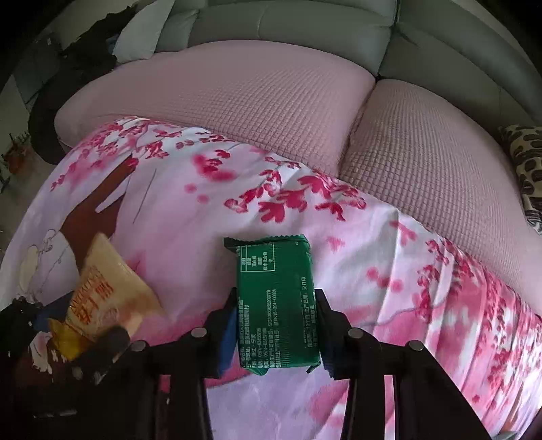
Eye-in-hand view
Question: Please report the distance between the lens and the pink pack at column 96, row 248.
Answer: I can't find the pink pack in this picture.

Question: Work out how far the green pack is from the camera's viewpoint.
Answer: 4.0 inches

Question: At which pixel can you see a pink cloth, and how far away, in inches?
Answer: column 373, row 257, 5.2 inches

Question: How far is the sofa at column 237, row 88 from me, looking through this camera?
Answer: 10.2 inches

